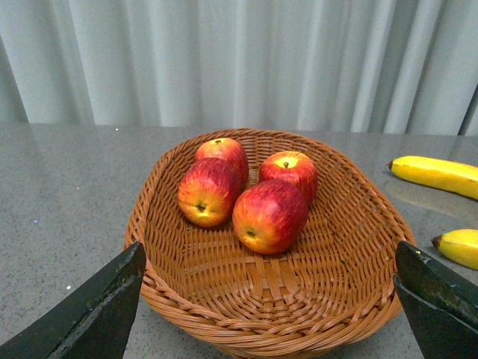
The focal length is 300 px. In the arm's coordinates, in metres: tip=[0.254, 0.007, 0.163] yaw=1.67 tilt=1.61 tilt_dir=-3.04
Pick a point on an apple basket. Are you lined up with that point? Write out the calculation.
Apple basket: pixel (321, 295)
Going straight down, the gripper lands: below the image
Error right in the image ≈ 0.065 m
Error up in the image ≈ 0.099 m
Image right, in the arm's axes = (cos(yaw), sin(yaw)) = (cos(1.67), sin(1.67)) = (-0.099, 0.995)
Image up, in the arm's axes = (-sin(yaw), cos(yaw)) = (-0.995, -0.099)
Move = error right * image right + error up * image up = 0.065 * (-0.099, 0.995) + 0.099 * (-0.995, -0.099) = (-0.105, 0.055) m
New position = tip + move = (0.254, 0.007) + (-0.105, 0.055) = (0.149, 0.062) m
Length of the move = sqrt((-0.105)^2 + 0.055^2) = 0.119 m
Lined up (within 0.02 m)? 0.119 >= 0.02, so no
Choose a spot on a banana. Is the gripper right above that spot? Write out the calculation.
Banana: pixel (457, 177)
Going straight down, the gripper lands: below the image
Error right in the image ≈ 0.304 m
Error up in the image ≈ 0.293 m
Image right, in the arm's axes = (cos(yaw), sin(yaw)) = (cos(1.67), sin(1.67)) = (-0.099, 0.995)
Image up, in the arm's axes = (-sin(yaw), cos(yaw)) = (-0.995, -0.099)
Move = error right * image right + error up * image up = 0.304 * (-0.099, 0.995) + 0.293 * (-0.995, -0.099) = (-0.322, 0.273) m
New position = tip + move = (0.254, 0.007) + (-0.322, 0.273) = (-0.068, 0.280) m
Length of the move = sqrt((-0.322)^2 + 0.273^2) = 0.422 m
Lined up (within 0.02 m)? 0.422 >= 0.02, so no
